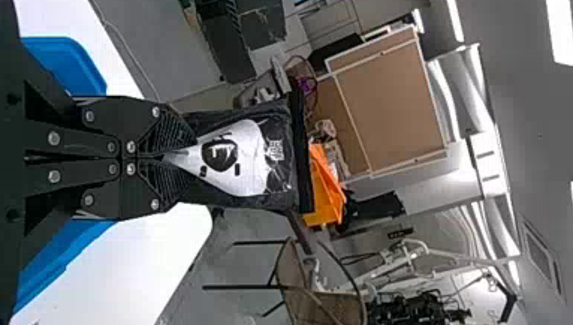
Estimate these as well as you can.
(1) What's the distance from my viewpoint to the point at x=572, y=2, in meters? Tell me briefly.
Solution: The point at x=572, y=2 has a depth from the camera of 2.220 meters.
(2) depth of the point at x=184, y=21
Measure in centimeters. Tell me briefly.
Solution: From where the picture was taken, the point at x=184, y=21 is about 275.9 centimeters away.
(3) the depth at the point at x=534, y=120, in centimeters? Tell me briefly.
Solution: The camera is separated from the point at x=534, y=120 by 318.2 centimeters.
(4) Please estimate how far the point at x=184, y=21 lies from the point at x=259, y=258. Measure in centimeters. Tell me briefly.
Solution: The real-world distance between the point at x=184, y=21 and the point at x=259, y=258 is approximately 206.6 centimeters.
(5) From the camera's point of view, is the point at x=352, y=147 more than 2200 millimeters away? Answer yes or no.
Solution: Yes
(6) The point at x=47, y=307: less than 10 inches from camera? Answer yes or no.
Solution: No
